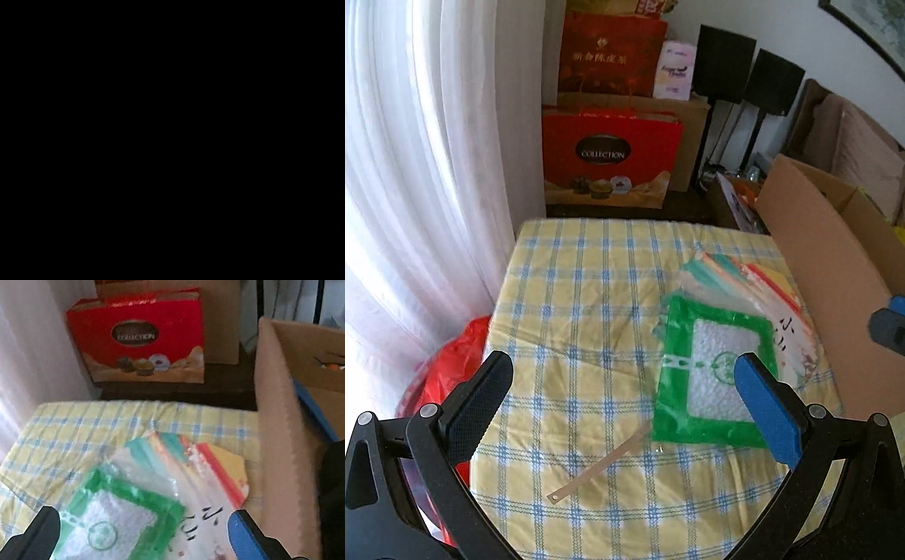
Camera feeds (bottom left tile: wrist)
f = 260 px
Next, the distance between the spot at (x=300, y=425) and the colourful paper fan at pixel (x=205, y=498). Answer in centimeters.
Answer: Roughly 13.2 cm.
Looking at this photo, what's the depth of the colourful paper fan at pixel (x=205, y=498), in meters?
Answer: Roughly 0.265 m.
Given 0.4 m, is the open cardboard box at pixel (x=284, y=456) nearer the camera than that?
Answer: Yes.
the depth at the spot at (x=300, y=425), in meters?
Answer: Roughly 0.182 m.
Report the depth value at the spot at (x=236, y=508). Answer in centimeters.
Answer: Roughly 25.3 cm.
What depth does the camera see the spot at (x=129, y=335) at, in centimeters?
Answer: Roughly 59.7 cm.
